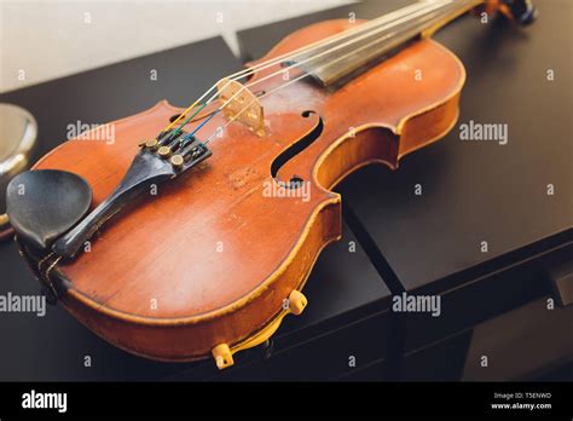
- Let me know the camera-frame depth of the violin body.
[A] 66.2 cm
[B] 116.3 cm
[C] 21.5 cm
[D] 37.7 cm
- [A] 66.2 cm
